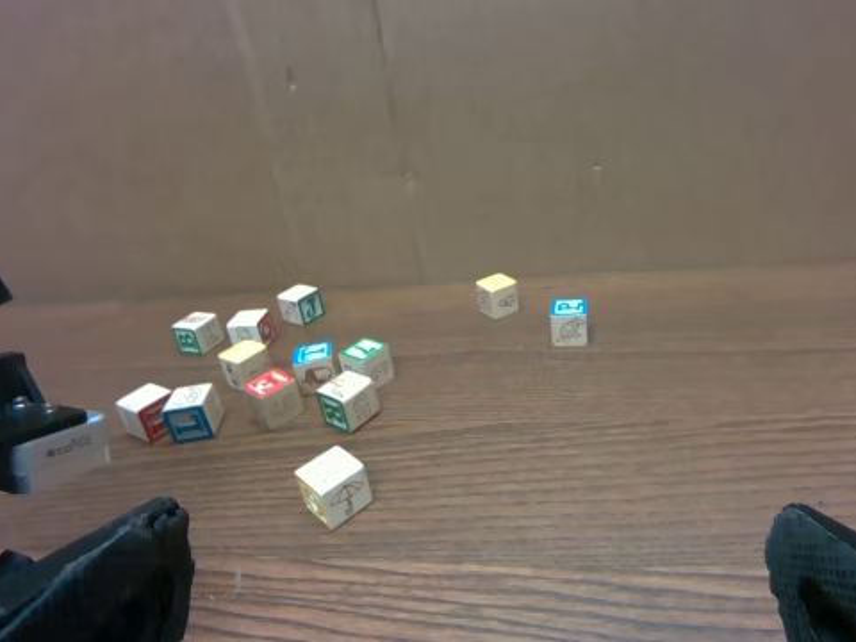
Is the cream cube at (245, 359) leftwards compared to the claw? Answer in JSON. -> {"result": true}
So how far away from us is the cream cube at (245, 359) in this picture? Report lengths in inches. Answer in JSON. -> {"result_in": 18.6}
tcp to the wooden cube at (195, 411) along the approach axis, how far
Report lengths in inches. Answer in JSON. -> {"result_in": 11.0}
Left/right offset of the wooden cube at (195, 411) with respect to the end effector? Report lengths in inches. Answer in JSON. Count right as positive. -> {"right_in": -8.6}
